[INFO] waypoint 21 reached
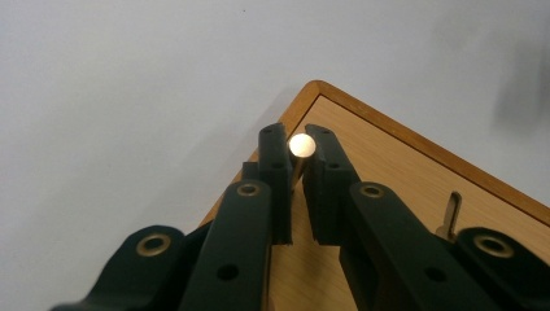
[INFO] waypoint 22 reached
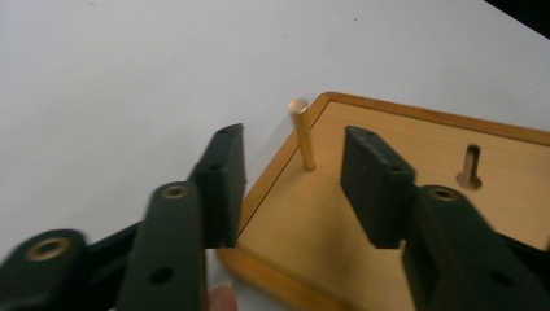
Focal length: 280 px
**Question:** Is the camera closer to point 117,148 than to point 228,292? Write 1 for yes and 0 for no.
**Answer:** 0

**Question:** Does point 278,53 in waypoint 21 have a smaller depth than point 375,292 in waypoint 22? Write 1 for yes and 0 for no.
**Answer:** 0

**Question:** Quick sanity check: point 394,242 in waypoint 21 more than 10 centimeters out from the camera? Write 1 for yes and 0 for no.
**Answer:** 0

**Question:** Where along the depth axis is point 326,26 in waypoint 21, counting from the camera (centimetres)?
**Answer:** 19.5 centimeters

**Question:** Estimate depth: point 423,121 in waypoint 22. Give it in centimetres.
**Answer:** 17.4 centimeters

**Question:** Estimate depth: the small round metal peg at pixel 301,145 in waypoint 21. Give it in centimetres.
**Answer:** 9.5 centimeters

